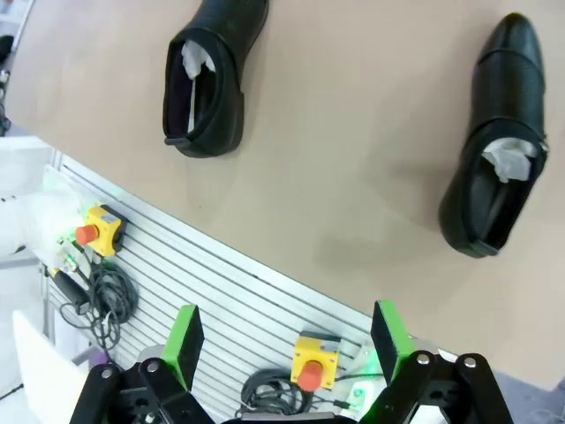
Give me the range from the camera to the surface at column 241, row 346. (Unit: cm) 58.3 centimeters
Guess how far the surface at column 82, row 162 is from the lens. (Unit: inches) 17.5 inches
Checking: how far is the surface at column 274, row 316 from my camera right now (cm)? 55.2 centimeters
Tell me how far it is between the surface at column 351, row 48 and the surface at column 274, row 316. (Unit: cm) 44.3 centimeters
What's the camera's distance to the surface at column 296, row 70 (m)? 0.337 meters
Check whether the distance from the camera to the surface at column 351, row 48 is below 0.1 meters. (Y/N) N
